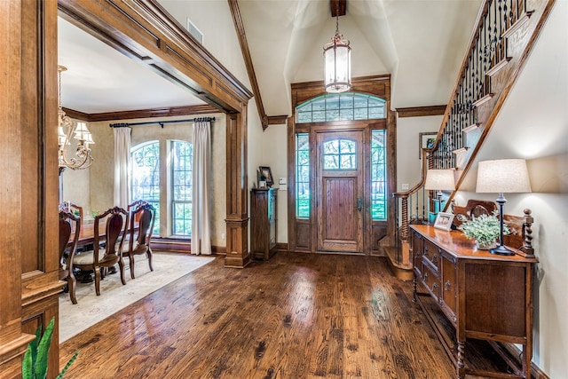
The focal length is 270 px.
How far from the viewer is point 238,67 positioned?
4305mm

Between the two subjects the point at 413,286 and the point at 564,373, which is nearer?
the point at 564,373

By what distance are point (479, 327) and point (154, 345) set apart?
2524 millimetres

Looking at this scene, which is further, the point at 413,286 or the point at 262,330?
the point at 413,286

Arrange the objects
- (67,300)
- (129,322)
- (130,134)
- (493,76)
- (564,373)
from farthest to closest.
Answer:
(130,134), (67,300), (129,322), (493,76), (564,373)

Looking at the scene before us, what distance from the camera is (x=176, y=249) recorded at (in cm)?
566

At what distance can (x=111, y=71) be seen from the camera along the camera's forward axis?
3857mm

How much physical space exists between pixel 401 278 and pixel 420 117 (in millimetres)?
2949

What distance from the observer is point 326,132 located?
536cm

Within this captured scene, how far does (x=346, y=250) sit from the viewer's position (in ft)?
17.4

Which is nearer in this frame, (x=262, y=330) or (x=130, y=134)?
(x=262, y=330)

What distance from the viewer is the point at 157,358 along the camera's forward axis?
215 cm

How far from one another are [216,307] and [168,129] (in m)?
4.14

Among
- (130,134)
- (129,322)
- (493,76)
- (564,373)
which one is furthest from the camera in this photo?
(130,134)

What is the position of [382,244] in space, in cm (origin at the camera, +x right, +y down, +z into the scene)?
(184, 103, 511)

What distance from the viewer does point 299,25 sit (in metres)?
4.36

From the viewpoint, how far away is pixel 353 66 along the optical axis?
5172 mm

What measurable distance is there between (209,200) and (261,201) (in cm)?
121

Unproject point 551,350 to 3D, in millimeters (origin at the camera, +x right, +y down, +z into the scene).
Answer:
(1703, 1022, 1729)

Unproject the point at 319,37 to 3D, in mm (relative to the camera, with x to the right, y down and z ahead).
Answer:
(666, -2884, 5164)

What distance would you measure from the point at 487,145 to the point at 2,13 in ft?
10.2

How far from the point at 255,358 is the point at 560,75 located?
2.71 metres

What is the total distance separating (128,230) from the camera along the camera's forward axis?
4.03 meters
